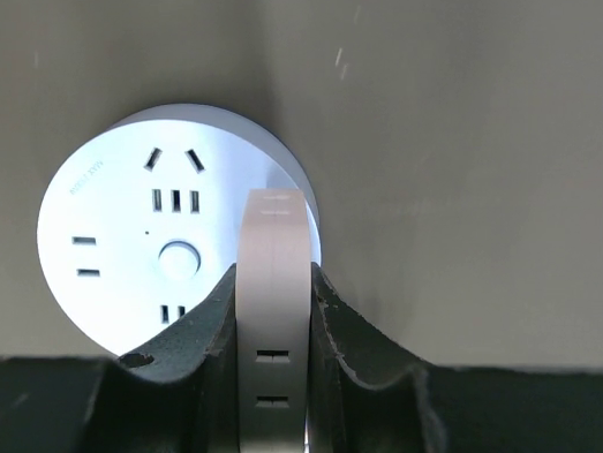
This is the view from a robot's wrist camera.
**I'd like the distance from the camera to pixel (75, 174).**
146 mm

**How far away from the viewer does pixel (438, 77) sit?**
161 mm

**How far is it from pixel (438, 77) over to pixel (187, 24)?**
91 mm

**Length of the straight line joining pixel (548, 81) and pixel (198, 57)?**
126 mm

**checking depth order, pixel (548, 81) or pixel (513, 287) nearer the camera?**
pixel (548, 81)

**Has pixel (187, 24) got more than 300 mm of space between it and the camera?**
no

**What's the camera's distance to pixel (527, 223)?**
186 mm

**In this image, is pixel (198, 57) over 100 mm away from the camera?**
yes

